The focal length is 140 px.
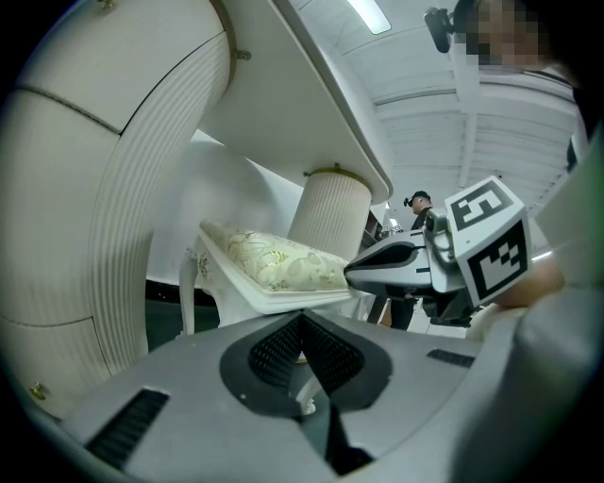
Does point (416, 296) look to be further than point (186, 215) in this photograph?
No

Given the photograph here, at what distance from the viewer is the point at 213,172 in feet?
1.734

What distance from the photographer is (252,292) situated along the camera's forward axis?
0.319 ft

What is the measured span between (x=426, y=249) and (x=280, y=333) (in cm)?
16.4

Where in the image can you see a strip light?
[369, 15]

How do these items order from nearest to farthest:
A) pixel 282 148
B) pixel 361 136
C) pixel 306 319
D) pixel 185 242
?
pixel 306 319 < pixel 361 136 < pixel 282 148 < pixel 185 242

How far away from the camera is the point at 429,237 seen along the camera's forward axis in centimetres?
12.4

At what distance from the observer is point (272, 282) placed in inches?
3.92

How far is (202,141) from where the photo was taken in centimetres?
46.3

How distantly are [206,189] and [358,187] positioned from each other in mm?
602

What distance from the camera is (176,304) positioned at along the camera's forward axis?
0.469 m

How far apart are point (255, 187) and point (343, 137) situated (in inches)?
19.10

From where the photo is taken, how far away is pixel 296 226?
0.517 meters

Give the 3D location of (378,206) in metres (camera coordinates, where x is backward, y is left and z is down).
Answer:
(-1.765, -1.079, -0.449)

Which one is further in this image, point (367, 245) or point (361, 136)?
point (367, 245)

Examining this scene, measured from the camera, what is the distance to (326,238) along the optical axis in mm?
466

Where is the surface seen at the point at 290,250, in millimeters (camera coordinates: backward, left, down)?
(-123, 8, 10)

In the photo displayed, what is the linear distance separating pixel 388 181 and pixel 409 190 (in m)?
3.453

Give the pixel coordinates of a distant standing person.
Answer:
[422,202]
